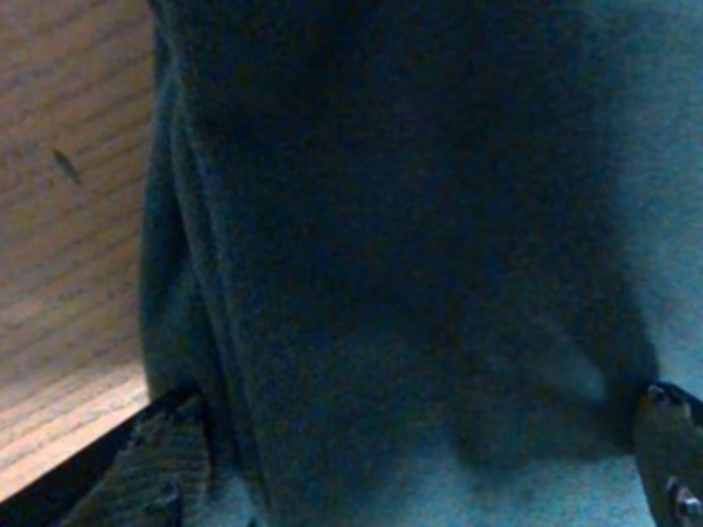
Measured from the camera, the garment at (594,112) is 4 in away.
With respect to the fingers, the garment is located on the right.
